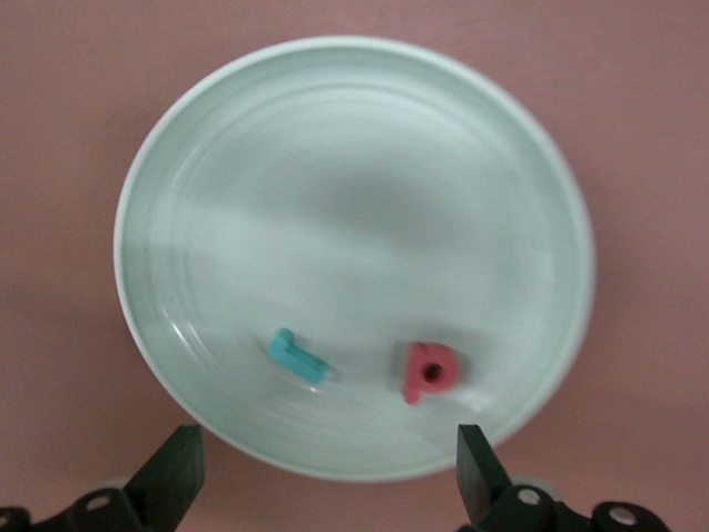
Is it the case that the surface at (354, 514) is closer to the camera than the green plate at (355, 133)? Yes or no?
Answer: No.
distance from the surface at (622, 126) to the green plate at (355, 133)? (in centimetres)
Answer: 10.9
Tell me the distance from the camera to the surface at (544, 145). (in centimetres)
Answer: 15.7
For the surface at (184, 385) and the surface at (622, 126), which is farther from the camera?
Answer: surface at (184, 385)
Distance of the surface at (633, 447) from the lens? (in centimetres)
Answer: 22.9
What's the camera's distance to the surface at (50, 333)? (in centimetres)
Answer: 22.9
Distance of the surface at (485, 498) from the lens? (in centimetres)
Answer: 11.4
